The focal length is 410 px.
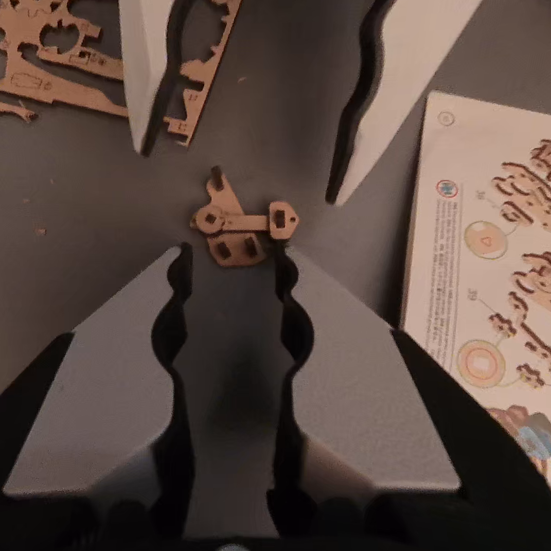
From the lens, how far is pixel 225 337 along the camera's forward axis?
155 mm

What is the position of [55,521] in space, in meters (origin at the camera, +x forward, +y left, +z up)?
(0.056, 0.032, -0.035)

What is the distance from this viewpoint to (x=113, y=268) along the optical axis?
0.157 meters

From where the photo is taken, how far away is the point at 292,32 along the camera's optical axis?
0.185 metres

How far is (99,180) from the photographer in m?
0.164

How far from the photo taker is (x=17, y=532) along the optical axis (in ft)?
0.177

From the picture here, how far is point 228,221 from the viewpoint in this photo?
0.160 meters

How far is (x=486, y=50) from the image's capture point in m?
0.189

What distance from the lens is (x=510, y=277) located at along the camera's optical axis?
6.10 inches

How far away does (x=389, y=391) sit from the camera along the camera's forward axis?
81 mm
